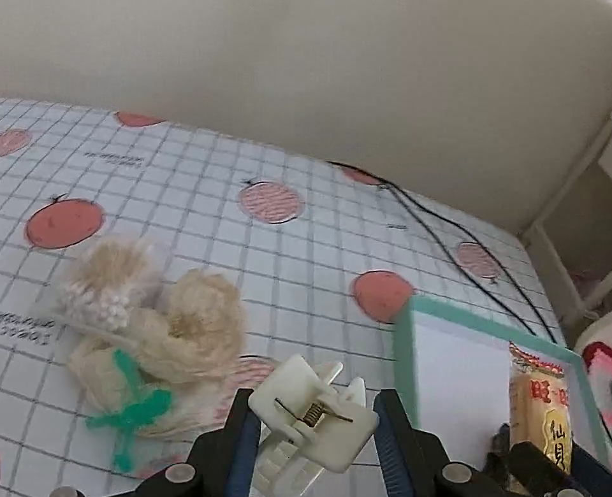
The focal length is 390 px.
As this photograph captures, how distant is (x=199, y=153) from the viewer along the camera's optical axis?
0.420 meters

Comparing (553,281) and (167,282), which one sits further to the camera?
(553,281)

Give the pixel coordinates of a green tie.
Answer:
[134, 417]

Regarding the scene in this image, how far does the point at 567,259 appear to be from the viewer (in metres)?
0.631

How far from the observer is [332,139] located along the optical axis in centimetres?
55.2

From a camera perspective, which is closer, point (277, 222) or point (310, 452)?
point (310, 452)

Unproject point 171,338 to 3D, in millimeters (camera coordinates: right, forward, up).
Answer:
(-78, 212, -50)

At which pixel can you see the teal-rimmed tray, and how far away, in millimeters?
(405, 373), 267 millimeters

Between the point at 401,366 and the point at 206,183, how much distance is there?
0.830ft

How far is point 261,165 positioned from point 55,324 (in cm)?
28.3

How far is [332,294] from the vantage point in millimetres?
325

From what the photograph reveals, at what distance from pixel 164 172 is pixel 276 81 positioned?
0.218m

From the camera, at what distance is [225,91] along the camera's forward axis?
0.506 metres

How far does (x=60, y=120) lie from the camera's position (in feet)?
1.290

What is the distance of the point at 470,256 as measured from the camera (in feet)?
1.475

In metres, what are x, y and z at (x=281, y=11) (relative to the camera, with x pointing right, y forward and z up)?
(-0.032, 0.435, 0.305)

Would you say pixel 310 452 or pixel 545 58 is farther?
pixel 545 58

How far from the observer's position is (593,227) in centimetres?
57.9

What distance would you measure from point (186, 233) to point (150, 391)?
0.163 metres
